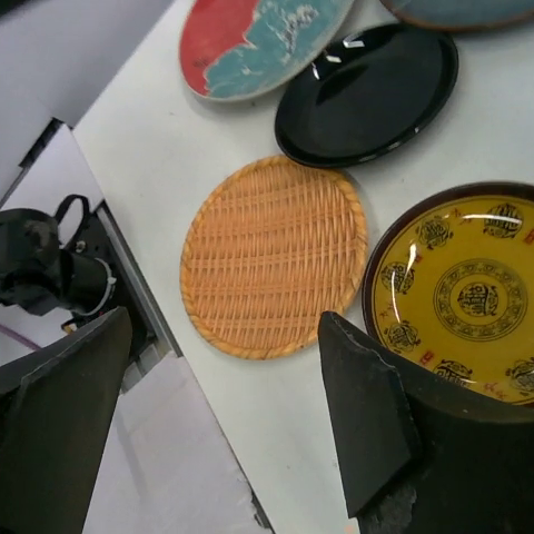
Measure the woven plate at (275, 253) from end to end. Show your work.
Physical span ≈ 16.6 cm
Endpoints: (245, 357), (300, 166)
Apparent span = √((300 - 245)² + (357 - 166)²) = 199 px
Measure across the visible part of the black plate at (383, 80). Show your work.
Physical span ≈ 15.0 cm
Endpoints: (276, 136), (456, 54)
Apparent span = √((456 - 276)² + (136 - 54)²) = 198 px
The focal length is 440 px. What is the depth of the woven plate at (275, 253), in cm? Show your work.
Distance from the camera = focal length · physical span / apparent span = 440 · 16.6 / 199 = 36.7 cm
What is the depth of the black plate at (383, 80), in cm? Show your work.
Distance from the camera = focal length · physical span / apparent span = 440 · 15.0 / 198 = 33.3 cm
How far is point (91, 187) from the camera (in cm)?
56.9
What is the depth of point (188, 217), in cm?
45.8
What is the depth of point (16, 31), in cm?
55.7
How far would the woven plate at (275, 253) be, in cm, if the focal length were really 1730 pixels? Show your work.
Distance from the camera = focal length · physical span / apparent span = 1730 · 16.6 / 199 = 144.3 cm
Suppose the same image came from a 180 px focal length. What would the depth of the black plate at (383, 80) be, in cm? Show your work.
Distance from the camera = focal length · physical span / apparent span = 180 · 15.0 / 198 = 13.6 cm
